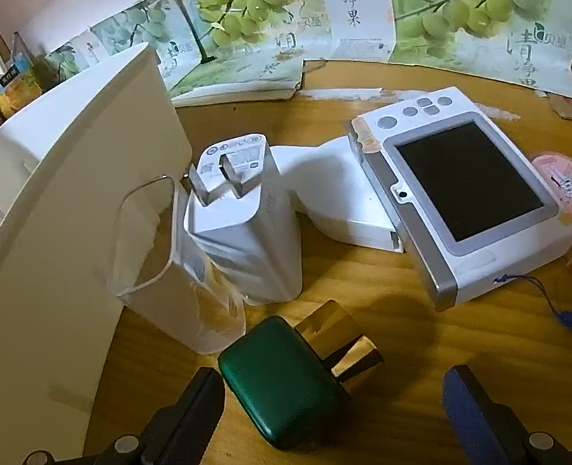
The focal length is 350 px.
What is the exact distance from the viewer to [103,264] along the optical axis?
0.520 ft

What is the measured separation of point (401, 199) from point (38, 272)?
0.485 feet

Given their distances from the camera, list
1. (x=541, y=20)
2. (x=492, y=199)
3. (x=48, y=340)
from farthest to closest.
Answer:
(x=541, y=20), (x=48, y=340), (x=492, y=199)

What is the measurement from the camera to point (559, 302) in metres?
0.113

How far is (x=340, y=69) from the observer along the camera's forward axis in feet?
0.881

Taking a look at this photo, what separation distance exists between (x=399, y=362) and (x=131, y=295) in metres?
0.100

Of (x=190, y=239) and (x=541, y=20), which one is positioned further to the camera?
(x=541, y=20)

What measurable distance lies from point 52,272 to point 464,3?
12.90 inches

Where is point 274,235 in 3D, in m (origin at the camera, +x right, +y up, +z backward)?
(-0.004, -0.001, -0.125)

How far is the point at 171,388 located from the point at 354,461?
0.087 meters

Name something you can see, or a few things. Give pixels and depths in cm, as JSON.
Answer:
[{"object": "green bottle", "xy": [288, 396], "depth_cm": 9.1}]

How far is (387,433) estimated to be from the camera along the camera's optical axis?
10.7 centimetres

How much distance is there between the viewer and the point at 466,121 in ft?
0.417

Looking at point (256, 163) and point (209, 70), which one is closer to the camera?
point (256, 163)

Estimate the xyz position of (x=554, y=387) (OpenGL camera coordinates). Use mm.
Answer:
(102, -57, -94)

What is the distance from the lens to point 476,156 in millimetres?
116

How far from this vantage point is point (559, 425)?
0.085m

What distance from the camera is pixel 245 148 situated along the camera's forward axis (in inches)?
5.26
